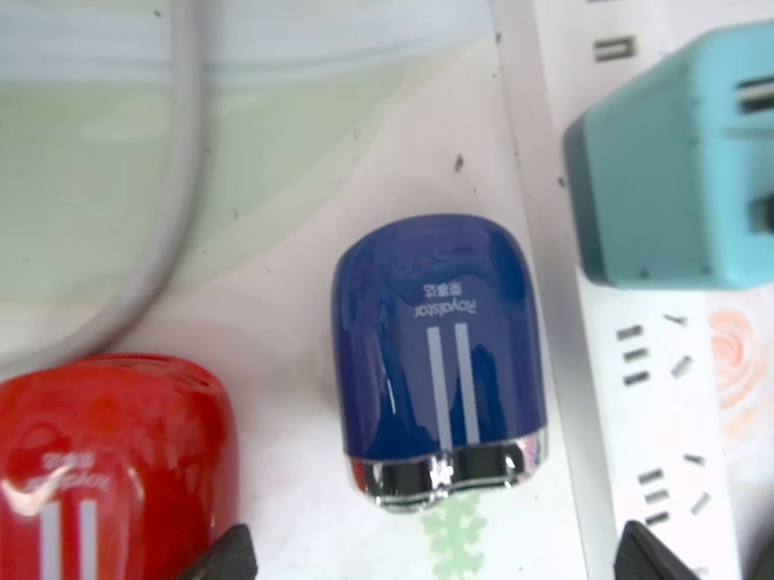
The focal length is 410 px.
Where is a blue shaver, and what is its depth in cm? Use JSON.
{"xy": [434, 319], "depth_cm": 10.1}
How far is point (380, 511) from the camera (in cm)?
13.5
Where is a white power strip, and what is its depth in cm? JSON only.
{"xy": [577, 13], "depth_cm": 11.0}
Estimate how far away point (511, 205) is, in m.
0.136
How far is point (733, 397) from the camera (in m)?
0.160
